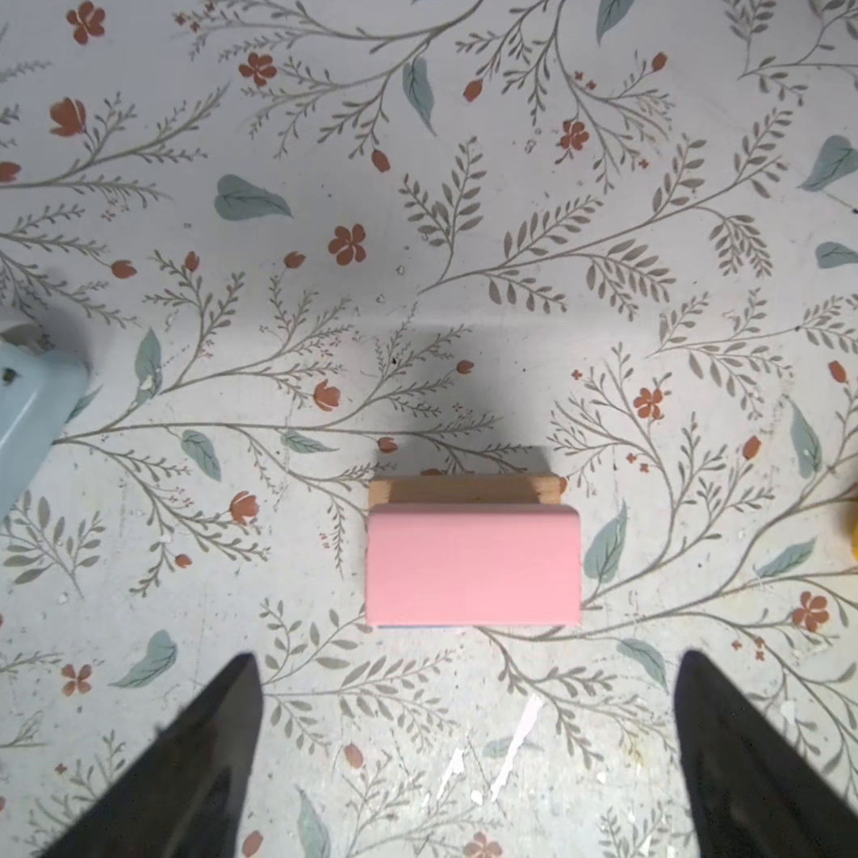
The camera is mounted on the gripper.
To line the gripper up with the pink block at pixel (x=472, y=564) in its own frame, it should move 0.3 centimeters to the right and 2.4 centimeters down.
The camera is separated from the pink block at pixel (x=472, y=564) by 15.1 centimeters.
